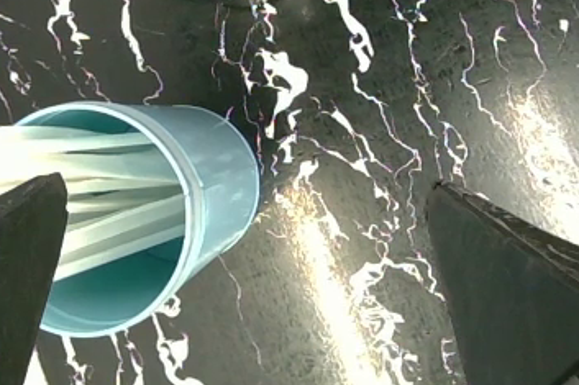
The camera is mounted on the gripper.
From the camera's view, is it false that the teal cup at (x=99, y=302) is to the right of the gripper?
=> Yes.
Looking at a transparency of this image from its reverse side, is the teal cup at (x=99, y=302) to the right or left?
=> Right.
